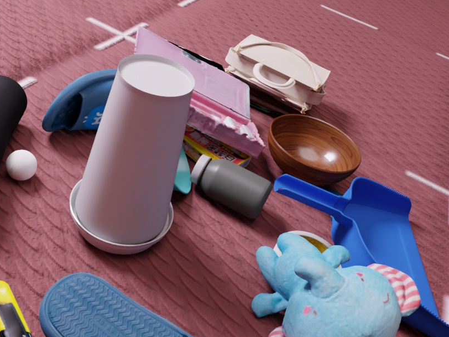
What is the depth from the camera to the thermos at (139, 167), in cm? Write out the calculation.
Opposite edges: (147, 54), (115, 254)
True size parallel to the image plane ≈ 23.5 cm
Apparent size = √((147 - 115)² + (254 - 54)²) = 203 px
Focal length ≈ 510 px
Distance = focal length × true size / apparent size = 510 × 23.5 / 203 = 59.0 cm
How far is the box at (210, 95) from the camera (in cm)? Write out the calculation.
Opposite edges: (139, 28), (256, 156)
True size parallel to the image plane ≈ 27.4 cm
Apparent size = √((256 - 139)² + (156 - 28)²) = 173 px
Distance = focal length × true size / apparent size = 510 × 27.4 / 173 = 80.8 cm
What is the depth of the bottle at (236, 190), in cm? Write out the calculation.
Opposite edges: (194, 167), (265, 202)
True size parallel to the image plane ≈ 11.3 cm
Apparent size = √((265 - 194)² + (202 - 167)²) = 79 px
Distance = focal length × true size / apparent size = 510 × 11.3 / 79 = 72.9 cm
